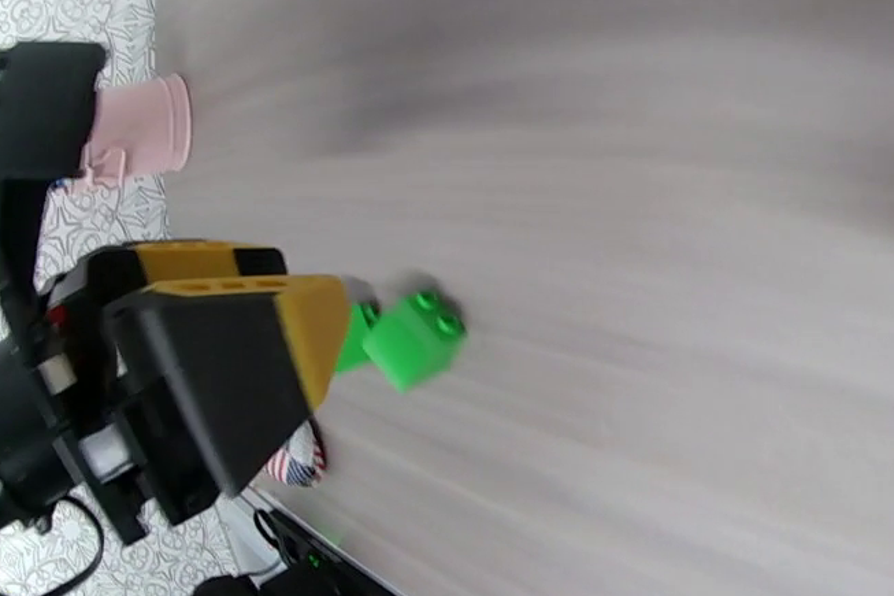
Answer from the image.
The green brick at (416, 340) is approximately 4.2cm in width.
Comparing how far the pink cup and the green brick at (416, 340) are from the camera, the nearer is the green brick.
